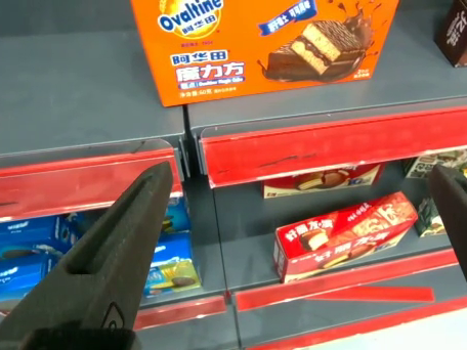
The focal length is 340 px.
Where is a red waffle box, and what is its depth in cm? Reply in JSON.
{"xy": [338, 236], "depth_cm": 53.8}
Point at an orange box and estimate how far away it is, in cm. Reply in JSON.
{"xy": [231, 47], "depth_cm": 22.9}
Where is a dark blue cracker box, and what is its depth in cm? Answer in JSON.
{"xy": [42, 234], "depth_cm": 47.4}
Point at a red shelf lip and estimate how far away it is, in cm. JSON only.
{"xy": [379, 138], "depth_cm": 27.6}
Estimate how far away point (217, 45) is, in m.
0.225
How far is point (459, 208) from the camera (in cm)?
10.0
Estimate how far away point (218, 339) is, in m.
0.823
